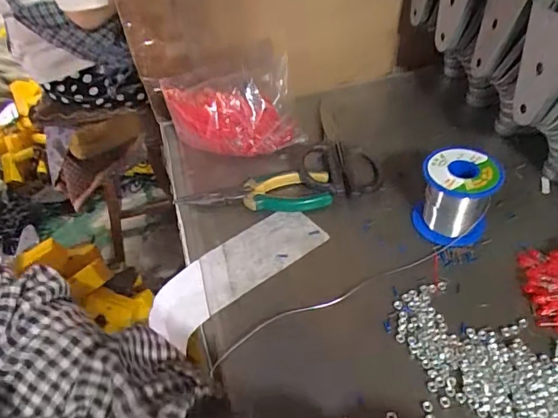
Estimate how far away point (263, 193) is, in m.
0.459
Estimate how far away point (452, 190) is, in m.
0.386
